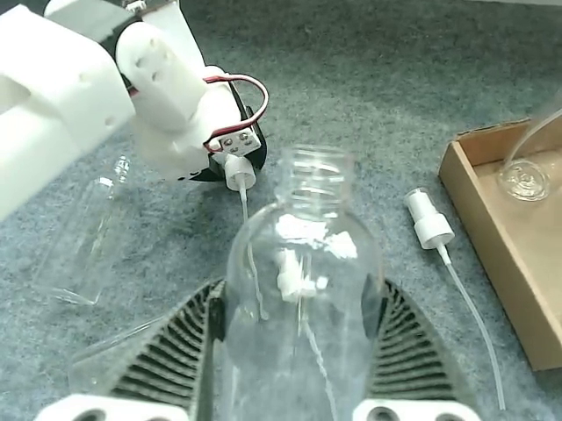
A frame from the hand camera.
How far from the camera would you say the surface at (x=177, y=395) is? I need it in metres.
about 0.094 m

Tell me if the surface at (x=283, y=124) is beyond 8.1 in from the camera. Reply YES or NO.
YES

